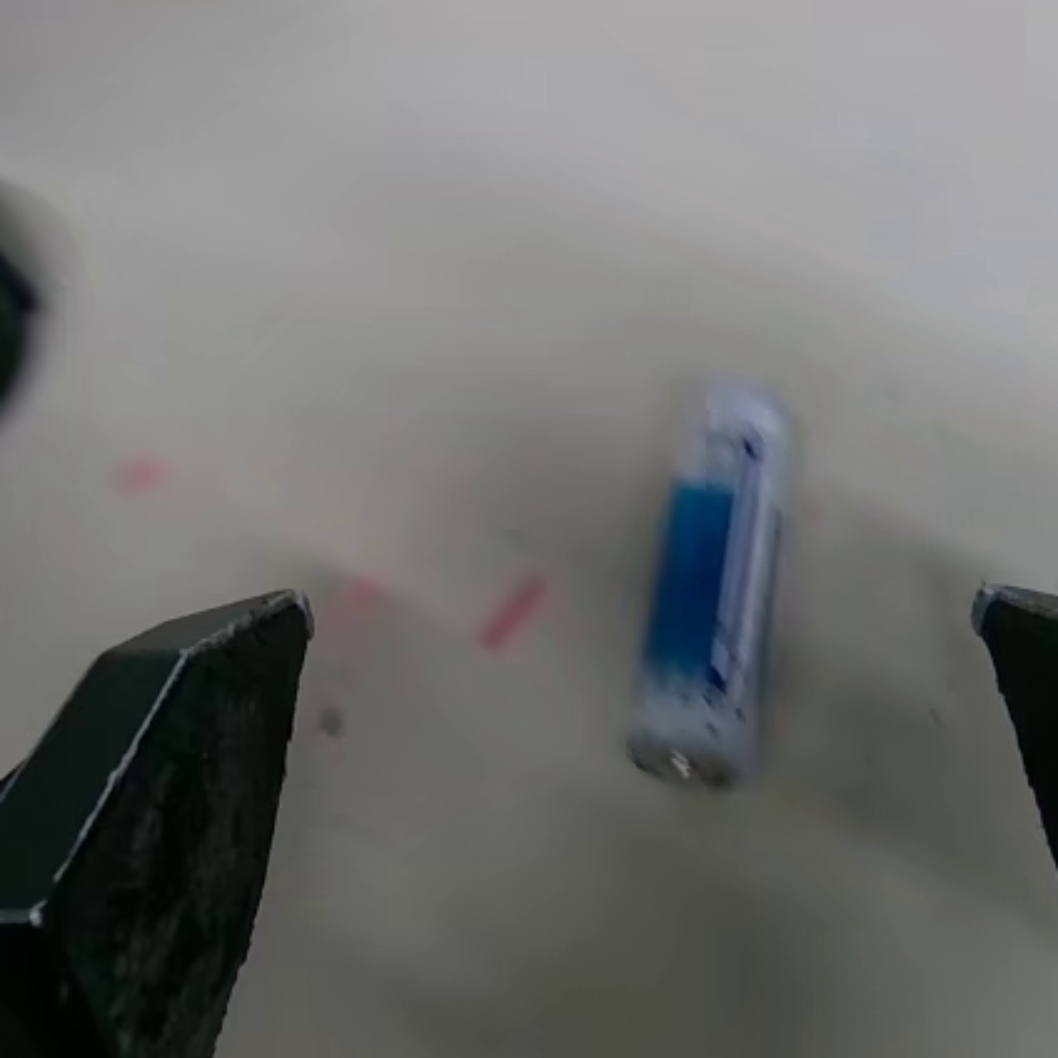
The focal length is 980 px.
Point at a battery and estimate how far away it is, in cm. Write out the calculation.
Position in the image: (704, 662)
Opposite edges: (656, 577), (773, 591)
Span in pixels = √((773 − 656)² + (591 − 577)²) = 118 px
True span ≈ 1.4 cm
Depth = focal length × true span ÷ span in pixels = 980 × 1.4 ÷ 118 = 11.6 cm
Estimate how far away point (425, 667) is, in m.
0.116
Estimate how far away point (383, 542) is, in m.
0.126
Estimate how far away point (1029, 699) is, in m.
0.094
